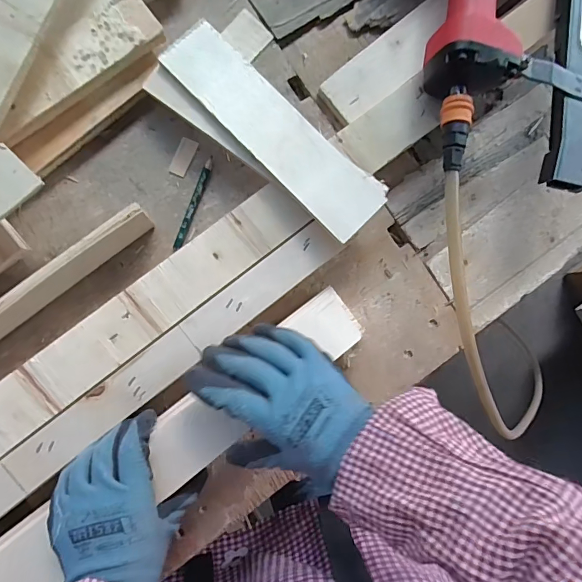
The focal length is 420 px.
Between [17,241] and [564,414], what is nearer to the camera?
[17,241]

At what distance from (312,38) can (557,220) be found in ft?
1.057

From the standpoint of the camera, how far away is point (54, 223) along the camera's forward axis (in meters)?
0.390

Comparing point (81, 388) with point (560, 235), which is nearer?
point (81, 388)

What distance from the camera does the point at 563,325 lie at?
43.48 inches

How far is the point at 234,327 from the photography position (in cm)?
37.4

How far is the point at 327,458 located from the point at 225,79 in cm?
32.7

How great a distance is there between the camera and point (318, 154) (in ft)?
1.211

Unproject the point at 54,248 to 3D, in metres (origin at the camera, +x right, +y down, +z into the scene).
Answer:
(-0.220, -0.039, 0.389)

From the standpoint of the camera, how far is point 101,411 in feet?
1.176

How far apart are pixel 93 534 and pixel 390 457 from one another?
0.729 feet

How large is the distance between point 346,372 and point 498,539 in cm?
20.4

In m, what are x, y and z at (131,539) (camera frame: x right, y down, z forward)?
(-0.117, 0.181, 0.306)

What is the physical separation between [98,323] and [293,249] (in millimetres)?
181

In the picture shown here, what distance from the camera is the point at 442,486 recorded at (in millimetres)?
260

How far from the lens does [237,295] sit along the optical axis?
376 millimetres

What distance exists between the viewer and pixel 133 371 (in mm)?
363

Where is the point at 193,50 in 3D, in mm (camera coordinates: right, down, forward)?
(-87, -214, 373)

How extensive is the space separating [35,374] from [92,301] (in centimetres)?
7.7

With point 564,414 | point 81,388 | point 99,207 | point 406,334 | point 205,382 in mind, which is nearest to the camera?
point 205,382

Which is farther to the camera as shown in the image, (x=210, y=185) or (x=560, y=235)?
(x=560, y=235)

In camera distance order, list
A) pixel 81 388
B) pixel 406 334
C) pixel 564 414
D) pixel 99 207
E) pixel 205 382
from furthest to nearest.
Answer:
1. pixel 564 414
2. pixel 406 334
3. pixel 99 207
4. pixel 81 388
5. pixel 205 382

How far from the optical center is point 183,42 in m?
0.373
